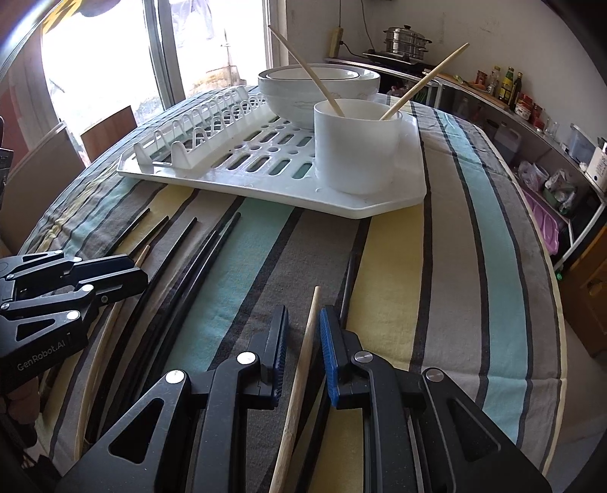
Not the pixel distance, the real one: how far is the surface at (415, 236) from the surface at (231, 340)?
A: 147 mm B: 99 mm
A
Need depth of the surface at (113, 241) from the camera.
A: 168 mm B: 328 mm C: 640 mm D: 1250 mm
A
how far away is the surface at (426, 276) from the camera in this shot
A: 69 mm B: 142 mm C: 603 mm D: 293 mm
B
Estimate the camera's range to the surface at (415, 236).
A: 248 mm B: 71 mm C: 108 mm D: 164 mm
D
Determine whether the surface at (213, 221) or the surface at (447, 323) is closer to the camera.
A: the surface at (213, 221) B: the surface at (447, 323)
B
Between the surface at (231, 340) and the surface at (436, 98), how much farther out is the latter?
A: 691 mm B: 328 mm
A
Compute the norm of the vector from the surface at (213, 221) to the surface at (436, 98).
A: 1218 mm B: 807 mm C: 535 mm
A
